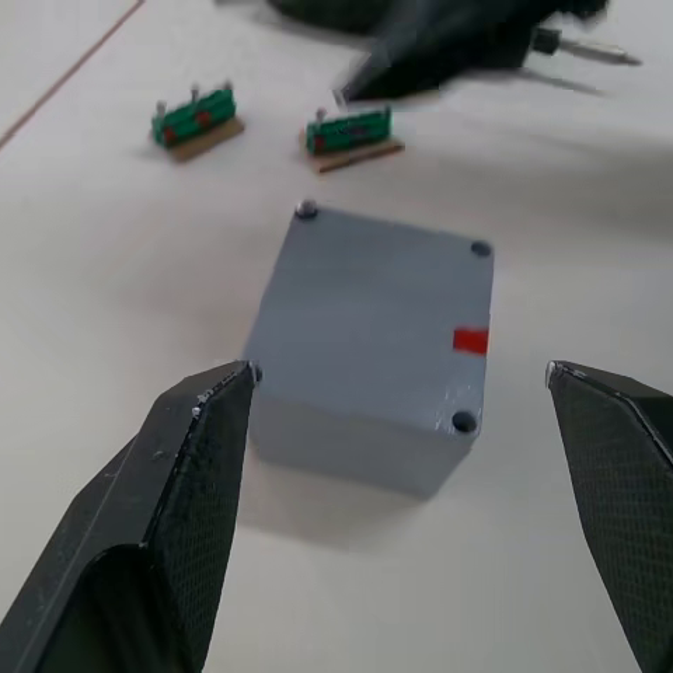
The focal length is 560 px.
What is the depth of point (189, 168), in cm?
27.9
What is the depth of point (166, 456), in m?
0.064
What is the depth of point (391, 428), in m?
0.157
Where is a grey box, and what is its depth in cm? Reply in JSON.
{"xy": [369, 396], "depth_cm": 15.7}
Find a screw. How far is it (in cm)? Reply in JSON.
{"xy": [307, 209], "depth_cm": 19.2}
